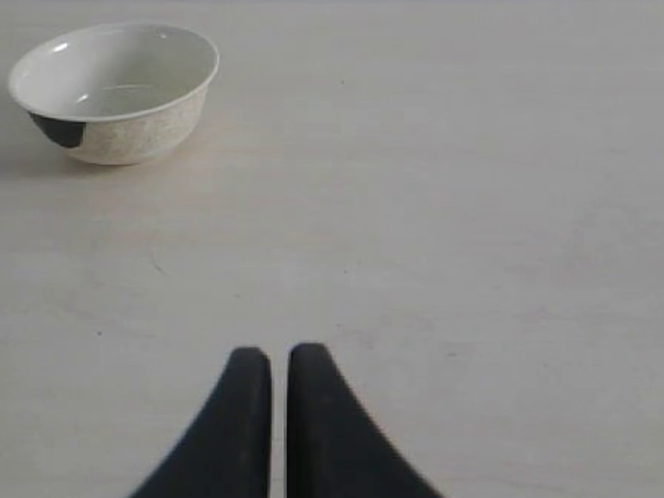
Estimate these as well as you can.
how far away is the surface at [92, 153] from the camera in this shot 42.2 cm
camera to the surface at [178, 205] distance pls 42.5 cm
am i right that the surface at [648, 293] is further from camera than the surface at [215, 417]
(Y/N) Y
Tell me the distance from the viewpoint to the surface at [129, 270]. 38.4 cm
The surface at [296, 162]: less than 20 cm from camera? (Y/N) N
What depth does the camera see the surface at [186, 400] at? 32.2 cm
